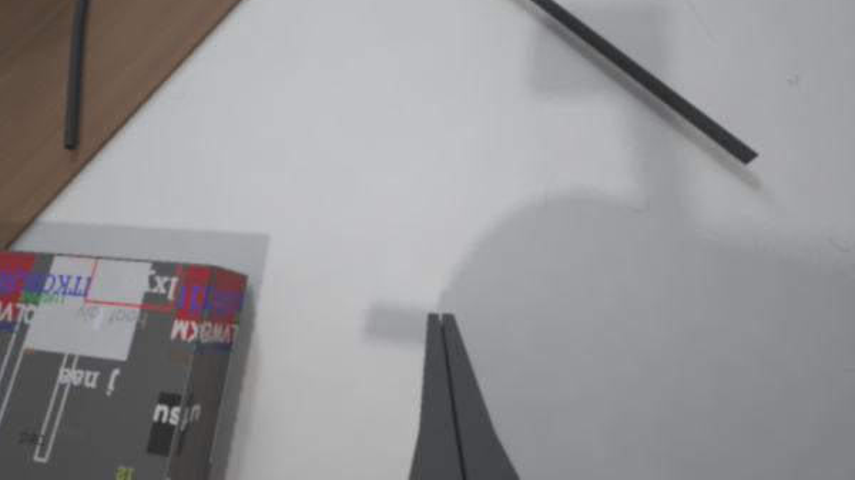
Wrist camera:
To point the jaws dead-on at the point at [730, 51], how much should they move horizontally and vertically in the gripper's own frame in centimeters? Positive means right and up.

10.1, 7.4

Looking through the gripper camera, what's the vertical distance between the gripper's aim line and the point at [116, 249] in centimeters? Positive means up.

0.4

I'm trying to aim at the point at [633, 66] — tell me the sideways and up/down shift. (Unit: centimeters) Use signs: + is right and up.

6.6, 6.9

